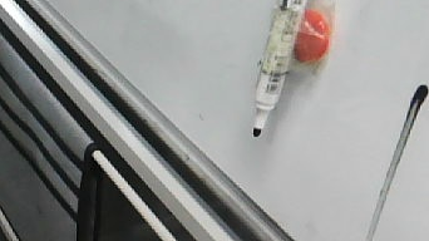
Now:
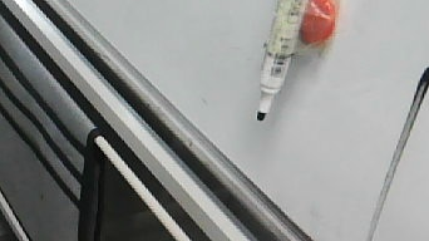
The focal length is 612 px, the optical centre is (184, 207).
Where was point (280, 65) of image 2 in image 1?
[275, 83]
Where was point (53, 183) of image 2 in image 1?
[51, 197]
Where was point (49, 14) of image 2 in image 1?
[47, 30]
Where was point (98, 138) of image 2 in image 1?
[95, 153]
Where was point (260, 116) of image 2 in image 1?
[255, 132]
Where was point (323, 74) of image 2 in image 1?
[317, 91]
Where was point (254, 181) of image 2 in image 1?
[250, 195]
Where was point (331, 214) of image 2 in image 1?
[327, 228]
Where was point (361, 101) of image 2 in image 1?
[355, 117]
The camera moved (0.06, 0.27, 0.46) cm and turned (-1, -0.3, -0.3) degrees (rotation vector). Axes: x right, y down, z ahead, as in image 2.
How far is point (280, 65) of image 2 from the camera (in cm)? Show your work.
Match in image 1: (275, 83)
Lens distortion: small
With the camera's turn undone = (275, 83) rotated by (1, 0.3, 0.3) degrees = (279, 72)
Shift in y = 72 - 65 = 7 px, too small to triangulate
Depth by eye ~ 35.5 cm
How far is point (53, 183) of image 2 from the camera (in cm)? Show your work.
Match in image 1: (51, 197)
Lens distortion: small
With the camera's turn undone = (51, 197) rotated by (1, 0.3, 0.3) degrees = (54, 186)
Shift in y = 186 - 183 = 3 px, too small to triangulate
Depth by eye ~ 74.2 cm
